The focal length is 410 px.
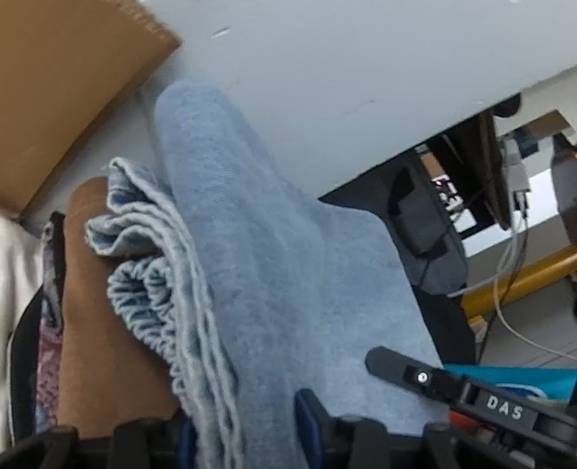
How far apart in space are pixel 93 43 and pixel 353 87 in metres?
0.20

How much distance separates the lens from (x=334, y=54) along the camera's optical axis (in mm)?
279

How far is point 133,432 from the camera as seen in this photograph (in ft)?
0.29

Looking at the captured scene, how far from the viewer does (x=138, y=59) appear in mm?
207

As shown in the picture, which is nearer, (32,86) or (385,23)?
(32,86)

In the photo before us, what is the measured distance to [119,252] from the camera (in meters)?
0.16

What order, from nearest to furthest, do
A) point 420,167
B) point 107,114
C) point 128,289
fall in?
1. point 128,289
2. point 107,114
3. point 420,167

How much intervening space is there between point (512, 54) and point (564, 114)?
2955mm

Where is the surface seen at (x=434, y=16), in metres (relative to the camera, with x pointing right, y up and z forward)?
(0.113, 0.170, 0.259)

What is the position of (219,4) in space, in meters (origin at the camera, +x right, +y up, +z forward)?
(-0.041, 0.155, 0.233)

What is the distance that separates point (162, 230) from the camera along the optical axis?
5.74 inches

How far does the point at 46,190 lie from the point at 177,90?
0.594 feet

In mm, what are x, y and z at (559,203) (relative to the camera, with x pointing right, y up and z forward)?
(885, 142, 1089)

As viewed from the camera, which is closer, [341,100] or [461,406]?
[461,406]

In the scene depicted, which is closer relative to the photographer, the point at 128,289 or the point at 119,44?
the point at 128,289

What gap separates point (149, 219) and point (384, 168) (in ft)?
1.74

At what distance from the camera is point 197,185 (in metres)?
0.15

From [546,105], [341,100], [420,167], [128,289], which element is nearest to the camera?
[128,289]

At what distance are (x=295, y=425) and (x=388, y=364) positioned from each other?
0.417 feet

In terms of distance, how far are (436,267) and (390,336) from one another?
0.48 metres

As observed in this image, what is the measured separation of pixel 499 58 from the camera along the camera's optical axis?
29.1cm

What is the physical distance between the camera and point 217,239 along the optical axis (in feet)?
0.47

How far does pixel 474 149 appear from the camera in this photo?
1.940 feet
